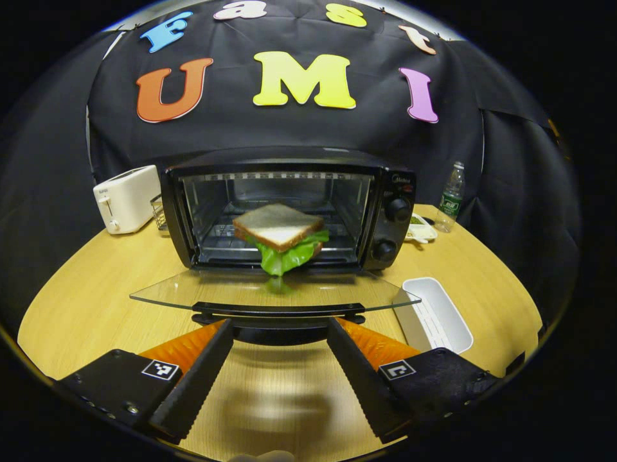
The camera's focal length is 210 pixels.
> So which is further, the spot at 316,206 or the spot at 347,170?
the spot at 316,206
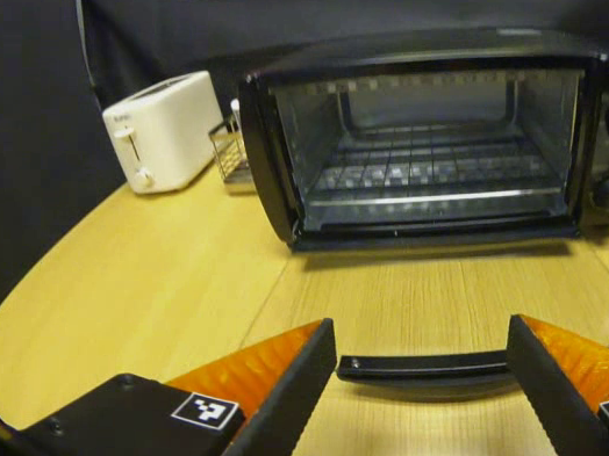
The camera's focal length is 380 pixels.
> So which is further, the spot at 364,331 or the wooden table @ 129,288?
the wooden table @ 129,288
